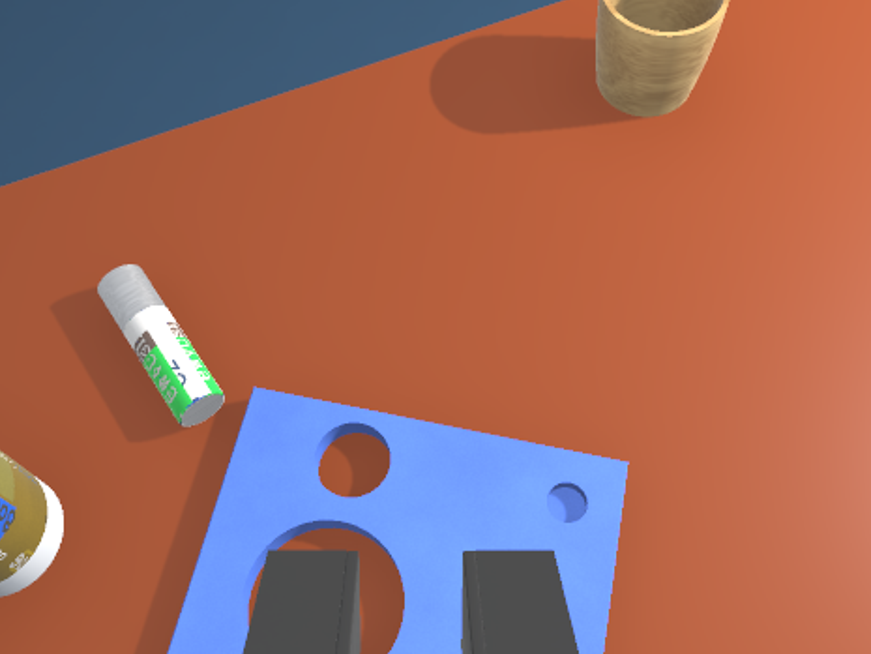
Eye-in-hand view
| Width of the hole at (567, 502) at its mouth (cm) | 1.3 |
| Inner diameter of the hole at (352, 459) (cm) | 2.6 |
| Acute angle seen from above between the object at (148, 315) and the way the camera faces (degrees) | 32 |
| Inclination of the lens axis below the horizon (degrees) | 65 |
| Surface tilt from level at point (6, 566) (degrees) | 90 |
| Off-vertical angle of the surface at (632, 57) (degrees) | 3 |
